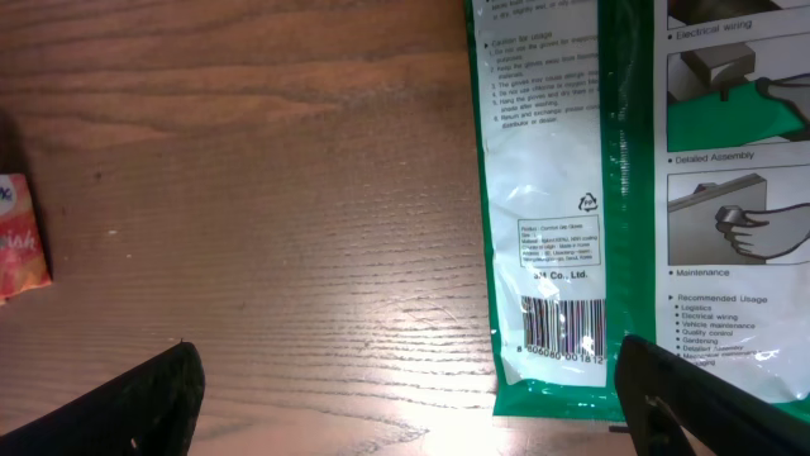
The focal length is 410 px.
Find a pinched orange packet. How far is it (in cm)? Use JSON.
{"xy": [23, 267], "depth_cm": 25.2}
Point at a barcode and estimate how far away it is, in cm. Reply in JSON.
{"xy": [563, 323], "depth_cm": 19.0}
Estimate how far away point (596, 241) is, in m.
0.180
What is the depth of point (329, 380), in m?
0.238
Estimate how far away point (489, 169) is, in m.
0.189
